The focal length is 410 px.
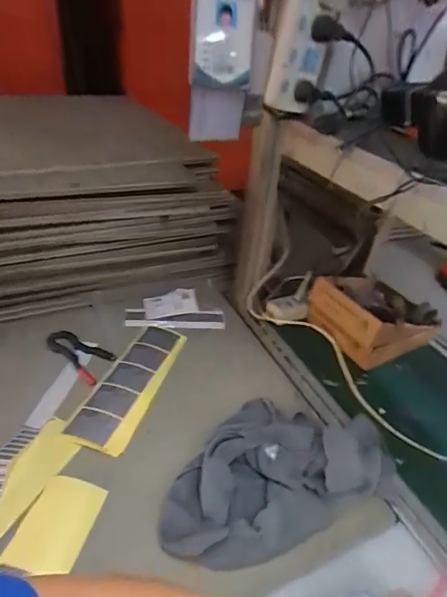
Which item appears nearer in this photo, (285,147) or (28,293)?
(285,147)

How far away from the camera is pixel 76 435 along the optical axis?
1.964 ft

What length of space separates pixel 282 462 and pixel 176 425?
0.162 metres

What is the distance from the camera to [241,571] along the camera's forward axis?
1.584 ft

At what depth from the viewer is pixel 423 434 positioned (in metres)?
0.760

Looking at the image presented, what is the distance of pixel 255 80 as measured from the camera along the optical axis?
20.14 inches

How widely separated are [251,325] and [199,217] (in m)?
0.252

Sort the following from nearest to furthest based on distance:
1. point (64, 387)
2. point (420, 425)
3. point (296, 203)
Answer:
point (64, 387), point (420, 425), point (296, 203)

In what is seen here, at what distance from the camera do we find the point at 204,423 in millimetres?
610

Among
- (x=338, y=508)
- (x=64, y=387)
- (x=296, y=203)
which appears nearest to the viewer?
(x=338, y=508)

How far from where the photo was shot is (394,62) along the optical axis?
0.716 metres

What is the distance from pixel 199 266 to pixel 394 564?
642 millimetres

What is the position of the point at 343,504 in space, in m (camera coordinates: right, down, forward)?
(0.158, 0.271, 0.539)

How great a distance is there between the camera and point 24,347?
74.8cm

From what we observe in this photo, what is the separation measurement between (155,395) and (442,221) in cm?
47.2

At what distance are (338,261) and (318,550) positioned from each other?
0.691 m

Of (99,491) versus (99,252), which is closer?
(99,491)

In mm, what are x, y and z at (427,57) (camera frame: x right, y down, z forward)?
(372, -439, 748)

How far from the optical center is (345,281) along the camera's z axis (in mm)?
919

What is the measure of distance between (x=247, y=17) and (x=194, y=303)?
1.697 ft

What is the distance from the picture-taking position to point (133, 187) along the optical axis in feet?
2.318

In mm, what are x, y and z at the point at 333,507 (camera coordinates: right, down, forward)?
(143, 272, 533)

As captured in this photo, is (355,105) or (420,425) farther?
(420,425)
